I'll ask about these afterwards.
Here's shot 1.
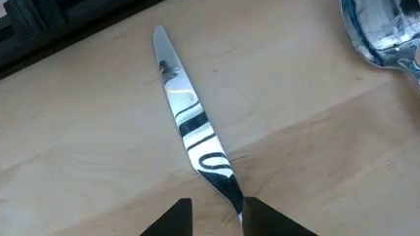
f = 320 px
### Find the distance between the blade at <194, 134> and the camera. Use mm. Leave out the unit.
170

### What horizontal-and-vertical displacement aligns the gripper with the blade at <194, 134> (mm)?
left 9 / up 9

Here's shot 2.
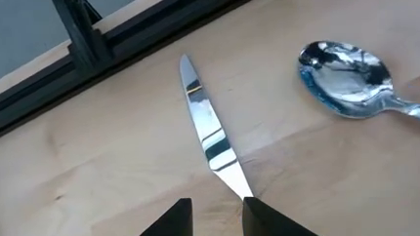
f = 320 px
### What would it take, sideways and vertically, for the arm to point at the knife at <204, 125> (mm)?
left 2 / up 3

